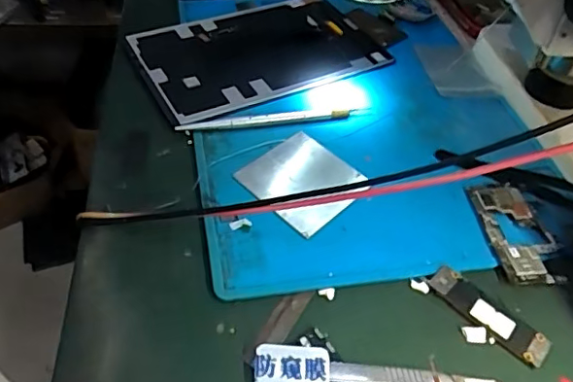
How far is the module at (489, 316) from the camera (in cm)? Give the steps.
Edge pixels: (431, 275), (546, 358)
Actual size ≈ 7.6 cm
Apparent size = √((546 − 431)² + (358 − 275)²) = 142 px
Focal length ≈ 540 px
Depth = focal length × actual size ÷ apparent size = 540 × 7.6 ÷ 142 = 28.9 cm
